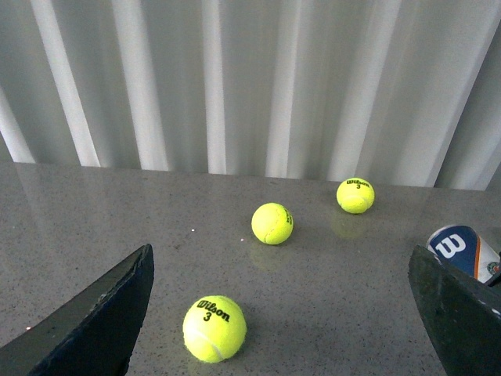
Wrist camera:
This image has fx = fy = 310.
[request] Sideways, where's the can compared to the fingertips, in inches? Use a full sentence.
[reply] The left/right gap between the gripper fingers and the can measures 9.1 in right.
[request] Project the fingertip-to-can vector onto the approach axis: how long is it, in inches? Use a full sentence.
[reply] Ignoring sideways offset, the can is ahead of the fingertips along the tool axis by 8.0 in.
